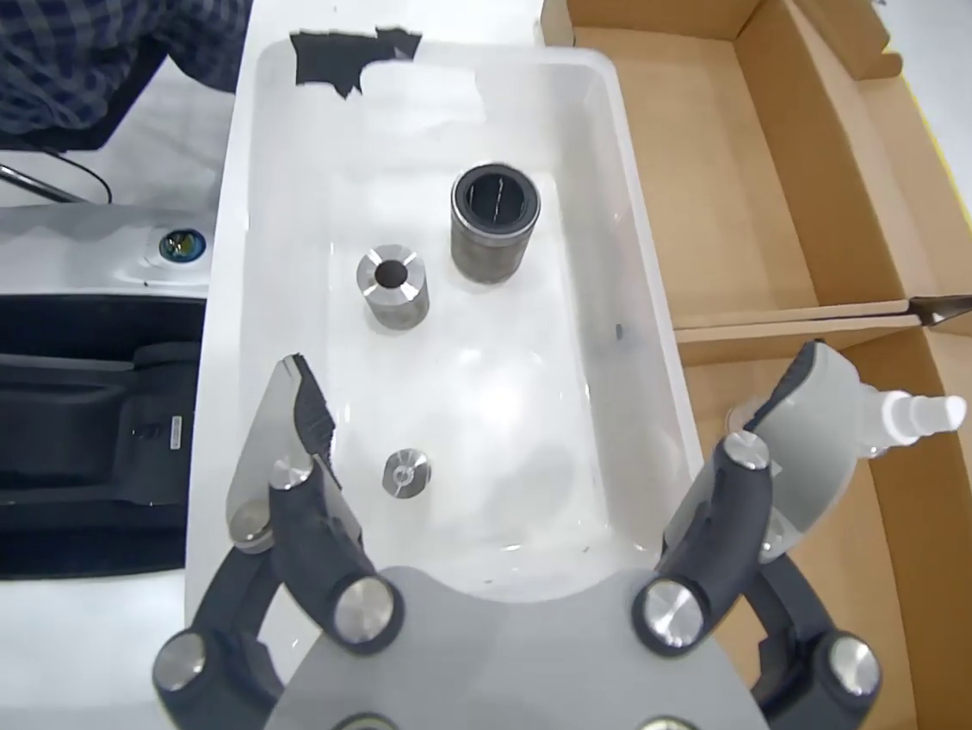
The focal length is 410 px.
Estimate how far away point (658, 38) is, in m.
0.381
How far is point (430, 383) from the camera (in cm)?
26.8
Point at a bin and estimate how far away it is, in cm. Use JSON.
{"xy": [640, 251], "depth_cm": 21.3}
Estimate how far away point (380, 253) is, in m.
0.235
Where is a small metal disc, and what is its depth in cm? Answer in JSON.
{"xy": [407, 474], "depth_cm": 20.9}
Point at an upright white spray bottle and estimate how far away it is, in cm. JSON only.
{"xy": [903, 414], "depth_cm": 18.1}
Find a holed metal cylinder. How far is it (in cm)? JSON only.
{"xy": [393, 288], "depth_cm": 24.6}
